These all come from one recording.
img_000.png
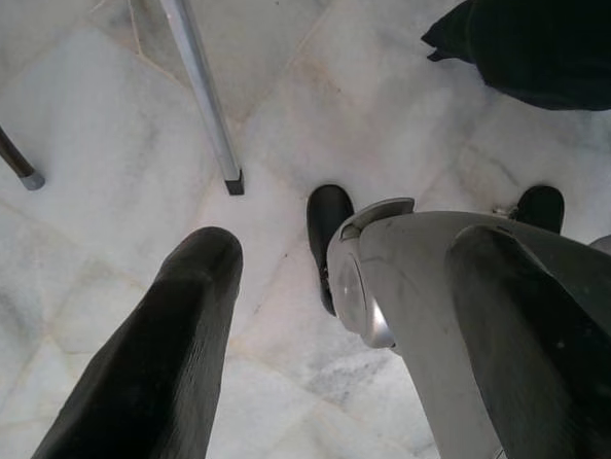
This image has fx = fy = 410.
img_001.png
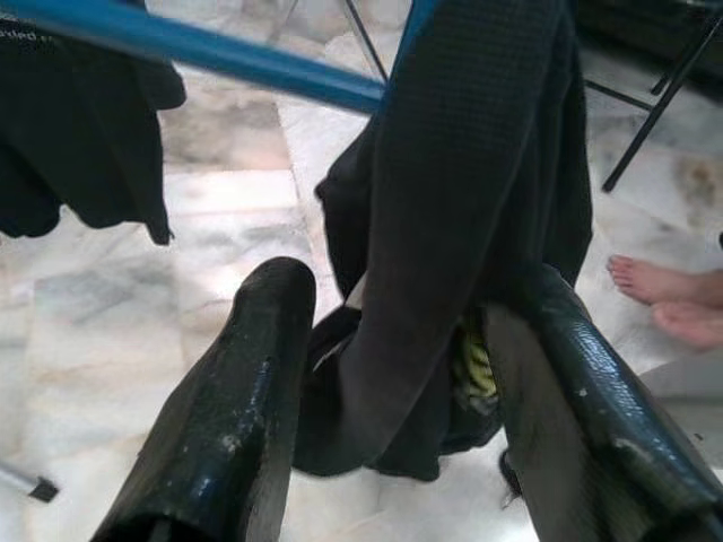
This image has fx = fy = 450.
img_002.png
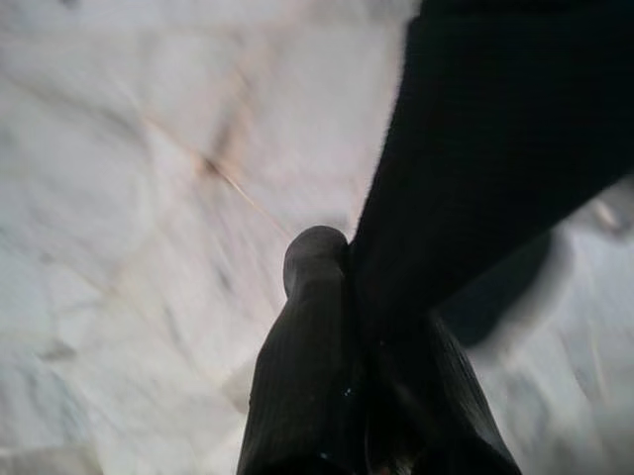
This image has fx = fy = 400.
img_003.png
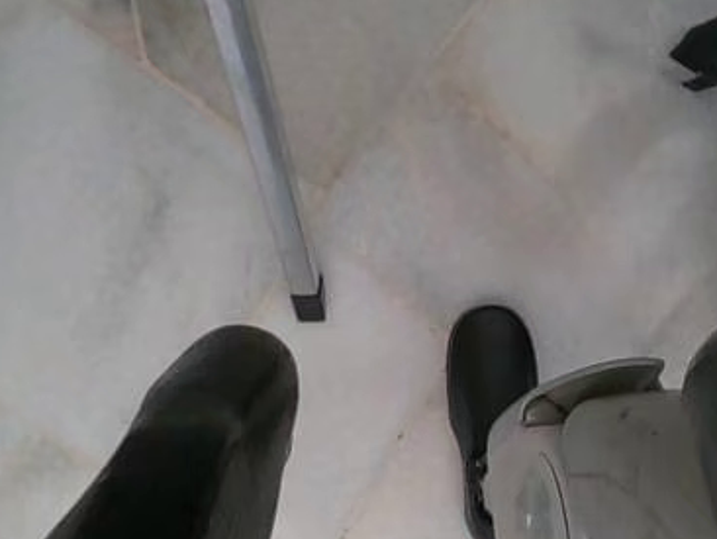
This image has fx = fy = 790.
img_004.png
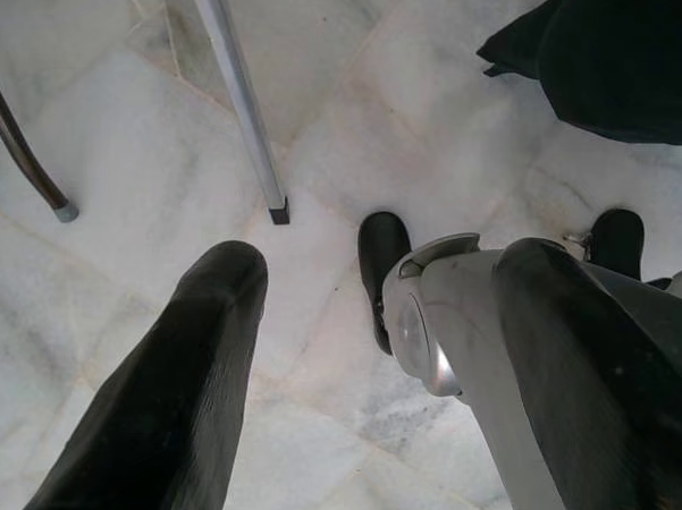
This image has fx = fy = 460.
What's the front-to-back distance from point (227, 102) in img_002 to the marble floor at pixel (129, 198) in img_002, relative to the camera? The marble floor at pixel (129, 198) in img_002 is 10.5 cm farther back.
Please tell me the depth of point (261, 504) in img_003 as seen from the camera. Around 8.4 cm.
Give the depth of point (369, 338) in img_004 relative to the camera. It's 63.4 cm away.
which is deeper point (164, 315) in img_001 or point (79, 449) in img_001 Point (164, 315) in img_001 sits farther back.
